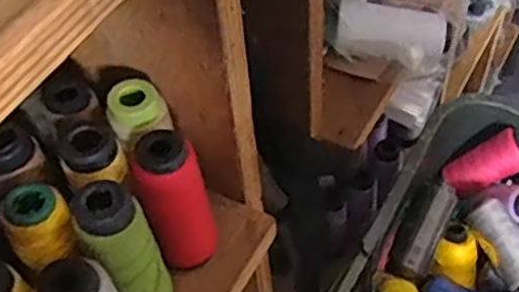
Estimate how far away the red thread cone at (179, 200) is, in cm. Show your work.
Endpoints: (152, 130), (195, 268)
Real size ≈ 9.4 cm
Size in pixels = √((195 − 152)² + (268 − 130)²) = 145 px
Focal length ≈ 680 px
Distance from the camera = focal length × real size / size in pixels = 680 × 9.4 / 145 = 44.1 cm
